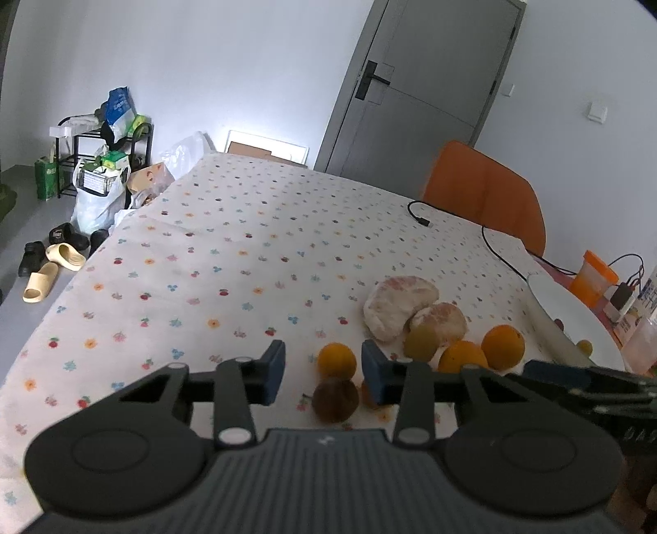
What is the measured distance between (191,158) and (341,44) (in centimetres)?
99.1

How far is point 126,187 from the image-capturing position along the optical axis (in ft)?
4.255

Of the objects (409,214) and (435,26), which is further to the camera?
(435,26)

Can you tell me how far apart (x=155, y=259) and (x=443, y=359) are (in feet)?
0.745

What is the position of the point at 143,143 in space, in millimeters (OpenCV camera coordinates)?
(-1060, -755, 1414)

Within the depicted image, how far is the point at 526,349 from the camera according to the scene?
0.274m

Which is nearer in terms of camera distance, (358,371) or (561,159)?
(358,371)

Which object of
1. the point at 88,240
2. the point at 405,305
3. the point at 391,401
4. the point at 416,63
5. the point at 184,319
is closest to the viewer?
the point at 391,401

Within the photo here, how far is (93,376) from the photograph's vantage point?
4.78 inches

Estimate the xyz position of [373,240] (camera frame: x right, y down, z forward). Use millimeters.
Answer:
(56, -40, 360)

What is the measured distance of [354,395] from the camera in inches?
6.03

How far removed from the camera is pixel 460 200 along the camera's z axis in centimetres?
75.7

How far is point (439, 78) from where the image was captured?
140.1 centimetres

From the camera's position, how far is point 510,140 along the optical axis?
1.321 metres

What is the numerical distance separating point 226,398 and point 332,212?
342mm

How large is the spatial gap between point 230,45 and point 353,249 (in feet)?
5.253

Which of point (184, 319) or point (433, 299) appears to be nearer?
point (184, 319)

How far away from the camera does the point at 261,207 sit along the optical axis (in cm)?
34.2

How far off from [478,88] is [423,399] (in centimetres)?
198.6

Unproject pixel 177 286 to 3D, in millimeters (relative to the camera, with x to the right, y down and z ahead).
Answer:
(-106, 9, 199)

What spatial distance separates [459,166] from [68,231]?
5.610ft

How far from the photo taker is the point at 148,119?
1.395m

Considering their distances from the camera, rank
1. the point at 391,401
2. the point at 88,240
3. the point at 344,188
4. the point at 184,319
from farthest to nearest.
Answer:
the point at 88,240
the point at 344,188
the point at 184,319
the point at 391,401
